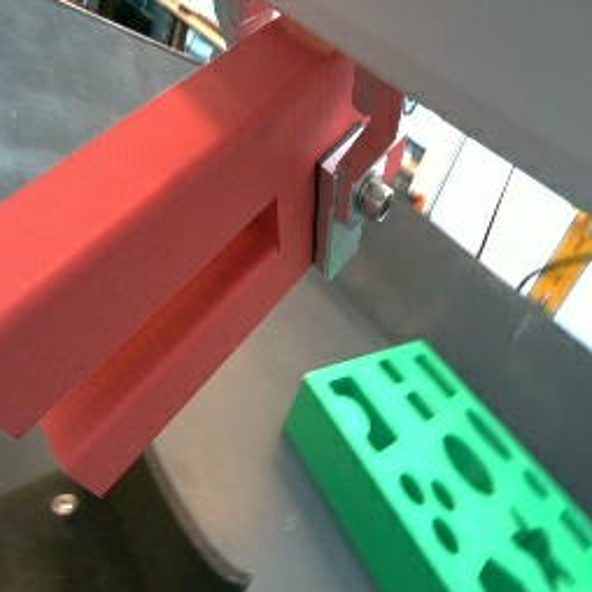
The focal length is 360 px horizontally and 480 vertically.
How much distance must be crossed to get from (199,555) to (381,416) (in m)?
0.20

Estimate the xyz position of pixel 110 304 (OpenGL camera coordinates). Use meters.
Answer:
(-0.042, -0.001, -0.081)

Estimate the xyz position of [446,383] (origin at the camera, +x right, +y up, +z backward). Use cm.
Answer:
(18.1, -7.9, -43.9)

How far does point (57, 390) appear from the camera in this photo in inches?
3.12

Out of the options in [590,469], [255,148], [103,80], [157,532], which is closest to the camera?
[255,148]

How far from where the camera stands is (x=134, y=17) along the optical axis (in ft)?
9.59

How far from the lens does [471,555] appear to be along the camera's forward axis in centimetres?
26.1

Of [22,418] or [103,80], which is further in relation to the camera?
[103,80]

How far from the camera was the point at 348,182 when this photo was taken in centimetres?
11.5

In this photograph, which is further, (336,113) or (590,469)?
(590,469)

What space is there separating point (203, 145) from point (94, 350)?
4.4cm

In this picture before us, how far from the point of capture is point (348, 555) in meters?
0.28

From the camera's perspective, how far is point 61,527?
19.6cm

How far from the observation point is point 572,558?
0.31 meters

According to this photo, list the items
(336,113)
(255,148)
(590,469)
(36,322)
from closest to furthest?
(36,322) → (255,148) → (336,113) → (590,469)

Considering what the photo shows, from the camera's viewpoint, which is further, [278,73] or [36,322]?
[278,73]

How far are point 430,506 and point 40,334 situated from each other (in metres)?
0.28

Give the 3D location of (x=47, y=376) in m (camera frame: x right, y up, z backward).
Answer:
(-0.053, -0.013, -0.076)

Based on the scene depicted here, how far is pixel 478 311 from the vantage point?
0.49 meters

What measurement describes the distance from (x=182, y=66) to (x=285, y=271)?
1.463 ft

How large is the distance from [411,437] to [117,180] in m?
0.31

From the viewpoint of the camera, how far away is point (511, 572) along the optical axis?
0.27 m

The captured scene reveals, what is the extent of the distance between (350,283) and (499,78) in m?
0.52
